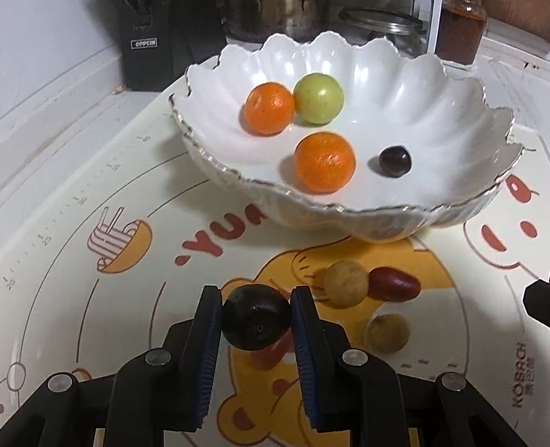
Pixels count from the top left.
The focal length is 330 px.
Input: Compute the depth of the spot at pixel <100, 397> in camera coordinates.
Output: approximately 2.5 inches
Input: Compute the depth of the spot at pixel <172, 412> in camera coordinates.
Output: approximately 2.4 inches
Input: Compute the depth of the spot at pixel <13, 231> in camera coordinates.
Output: approximately 9.2 inches
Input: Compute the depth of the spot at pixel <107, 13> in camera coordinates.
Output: approximately 13.9 inches
